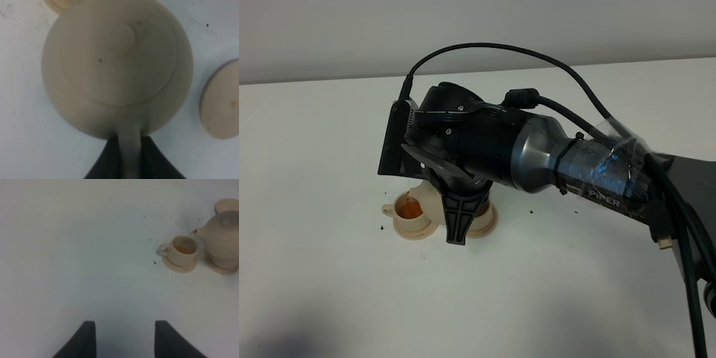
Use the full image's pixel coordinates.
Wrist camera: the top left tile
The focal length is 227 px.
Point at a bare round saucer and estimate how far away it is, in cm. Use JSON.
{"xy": [222, 101], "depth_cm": 30.1}
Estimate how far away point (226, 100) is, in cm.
30.4
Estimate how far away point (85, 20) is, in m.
0.21
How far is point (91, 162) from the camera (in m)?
0.26
